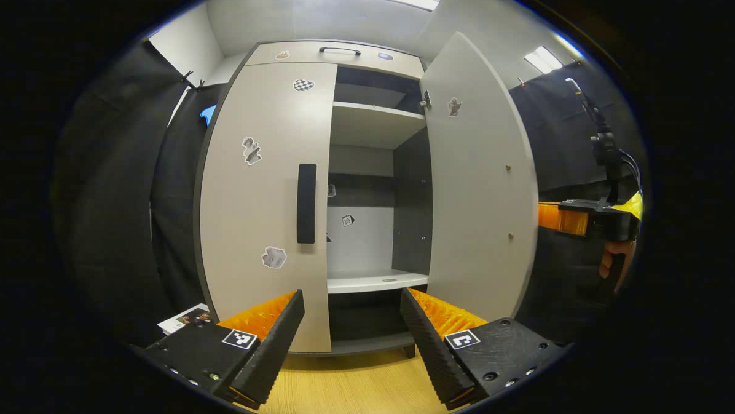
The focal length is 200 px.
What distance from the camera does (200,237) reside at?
0.870 ft

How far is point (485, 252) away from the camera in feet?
0.860

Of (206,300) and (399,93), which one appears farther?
(399,93)

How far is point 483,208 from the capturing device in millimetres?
274

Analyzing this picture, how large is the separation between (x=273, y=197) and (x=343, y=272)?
0.438 metres

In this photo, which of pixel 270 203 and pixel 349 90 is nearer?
pixel 270 203

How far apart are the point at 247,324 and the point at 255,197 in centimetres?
27.9

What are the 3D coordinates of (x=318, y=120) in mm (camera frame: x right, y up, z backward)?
(-94, 191, -342)

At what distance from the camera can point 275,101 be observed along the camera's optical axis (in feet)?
1.040

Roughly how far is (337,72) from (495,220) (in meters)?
0.522

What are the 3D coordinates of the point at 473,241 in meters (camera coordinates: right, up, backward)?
(0.180, -0.066, -0.294)

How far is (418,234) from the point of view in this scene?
52.7cm

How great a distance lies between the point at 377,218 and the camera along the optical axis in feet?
2.319

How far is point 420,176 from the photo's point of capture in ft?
1.673

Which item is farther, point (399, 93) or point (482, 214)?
point (399, 93)

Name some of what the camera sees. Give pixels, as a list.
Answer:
- printed leaflet [185,318]
- wooden tabletop [348,392]

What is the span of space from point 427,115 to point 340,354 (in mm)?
752

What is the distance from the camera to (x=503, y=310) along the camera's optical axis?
196 millimetres
